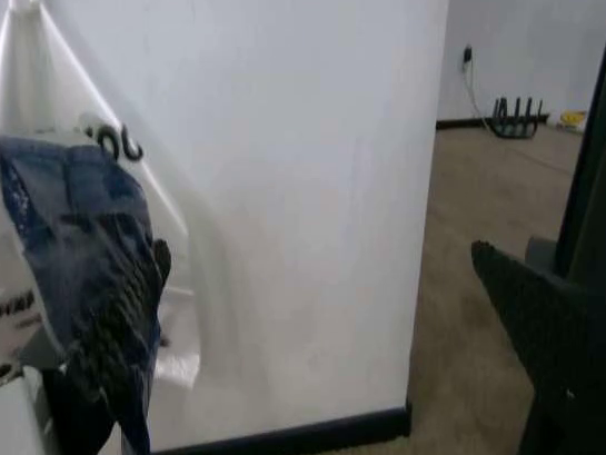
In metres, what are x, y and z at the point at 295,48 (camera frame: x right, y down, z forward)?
(-0.011, -0.169, 0.463)

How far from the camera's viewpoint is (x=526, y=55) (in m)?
2.681

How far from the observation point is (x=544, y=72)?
273.7 cm

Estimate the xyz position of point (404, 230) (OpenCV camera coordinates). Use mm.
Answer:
(154, 5, 567)

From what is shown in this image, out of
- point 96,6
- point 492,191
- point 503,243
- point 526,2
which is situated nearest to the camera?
point 96,6

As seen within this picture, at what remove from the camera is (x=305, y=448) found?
645 mm

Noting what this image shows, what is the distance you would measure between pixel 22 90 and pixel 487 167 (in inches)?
84.72

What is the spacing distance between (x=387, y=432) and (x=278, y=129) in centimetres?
46.8

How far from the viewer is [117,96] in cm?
42.9

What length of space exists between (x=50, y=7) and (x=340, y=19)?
339 millimetres

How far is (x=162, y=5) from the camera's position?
41.8 centimetres

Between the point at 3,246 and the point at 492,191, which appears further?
the point at 492,191

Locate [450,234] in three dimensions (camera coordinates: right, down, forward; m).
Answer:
(0.554, 0.021, 1.398)

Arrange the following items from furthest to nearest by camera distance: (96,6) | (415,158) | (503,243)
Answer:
(503,243) > (415,158) > (96,6)

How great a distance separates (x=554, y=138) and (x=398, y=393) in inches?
102.46

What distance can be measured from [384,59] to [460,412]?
555mm

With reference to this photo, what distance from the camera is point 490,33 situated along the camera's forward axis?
2.603 m

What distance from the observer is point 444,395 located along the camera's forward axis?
77.5cm

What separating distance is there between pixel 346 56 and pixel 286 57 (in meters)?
0.079

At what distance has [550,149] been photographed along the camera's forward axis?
93.54 inches

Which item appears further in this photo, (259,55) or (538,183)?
(538,183)

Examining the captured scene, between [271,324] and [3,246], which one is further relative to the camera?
[271,324]

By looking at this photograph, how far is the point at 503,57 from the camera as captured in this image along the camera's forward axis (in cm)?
265.7
